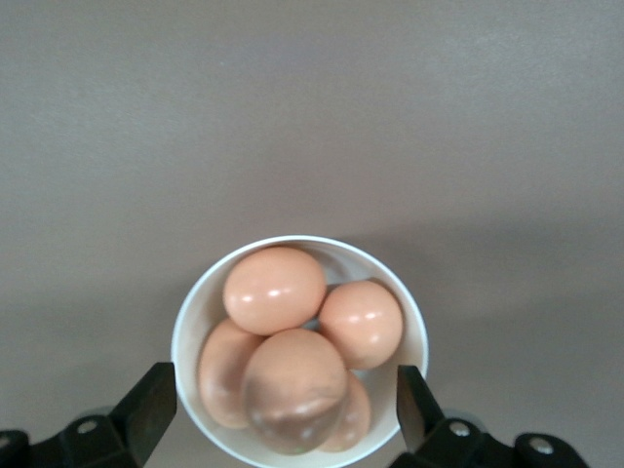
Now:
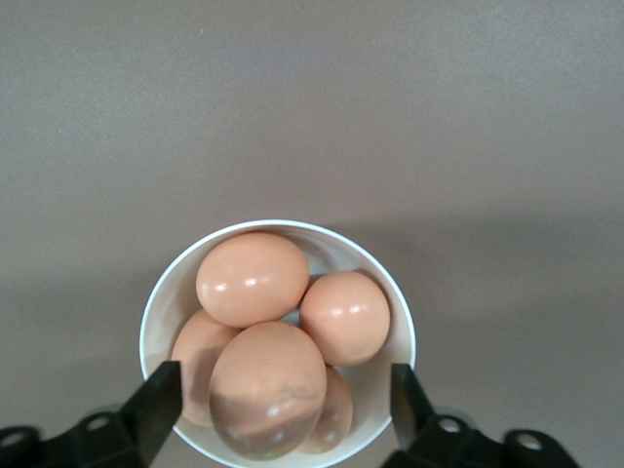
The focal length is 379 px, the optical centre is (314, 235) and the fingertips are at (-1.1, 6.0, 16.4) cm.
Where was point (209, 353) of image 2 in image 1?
[237, 359]
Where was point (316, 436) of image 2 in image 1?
[337, 434]
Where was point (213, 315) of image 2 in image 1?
[240, 324]
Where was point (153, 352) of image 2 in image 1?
[184, 360]
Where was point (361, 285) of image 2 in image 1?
[374, 292]
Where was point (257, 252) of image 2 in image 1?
[279, 265]
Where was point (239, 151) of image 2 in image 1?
[253, 168]
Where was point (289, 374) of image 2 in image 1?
[314, 376]
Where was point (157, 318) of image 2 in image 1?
[187, 328]
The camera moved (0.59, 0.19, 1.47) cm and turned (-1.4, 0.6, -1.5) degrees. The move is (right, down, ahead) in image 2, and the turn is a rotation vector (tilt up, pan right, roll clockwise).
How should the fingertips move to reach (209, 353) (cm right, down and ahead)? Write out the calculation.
Match in image 1: (237, 359)
Lens distortion: small, but there's too little parallax to triangulate reliably
Depth by eye ≈ 16.1 cm
Right of the camera = (x - centre x) * depth / focal length = (209 - 314) * 16.1 / 379 = -4.5 cm
Down from the camera = (y - centre y) * depth / focal length = (353 - 235) * 16.1 / 379 = 5.0 cm
From the fingertips = (right, down, depth) - fingertips = (-4.5, 5.0, 16.1) - (-1.1, 6.0, 16.4) = (-3.4, -1.0, -0.3) cm
Between the fingers? maybe
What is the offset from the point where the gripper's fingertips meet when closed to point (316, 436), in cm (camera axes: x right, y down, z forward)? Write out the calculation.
Match in image 1: (337, 434)
Lens distortion: small
With the camera's turn undone = (337, 434) rotated by (1.4, -0.6, 1.5) degrees = (328, 423)
Parallax in y = 423 - 436 = -13 px
Pixels from centre = 423 - 235 = 188 px
Depth = (focal length * move down - pixels from centre * move ahead) / parallax = (379 * 0.19 - 188 * 1.47) / (-13) = (72.01 - 276.36) / (-13) = -204.35 / (-13) = 15.7 cm
Right of the camera = (x - centre x) * depth / focal length = (316 - 314) * 15.7 / 379 = 0.1 cm
Down from the camera = (y - centre y) * depth / focal length = (436 - 235) * 15.7 / 379 = 8.3 cm
From the fingertips = (right, down, depth) - fingertips = (0.1, 8.3, 15.7) - (-1.1, 6.0, 16.4) = (1.2, 2.3, -0.7) cm
Between the fingers? no
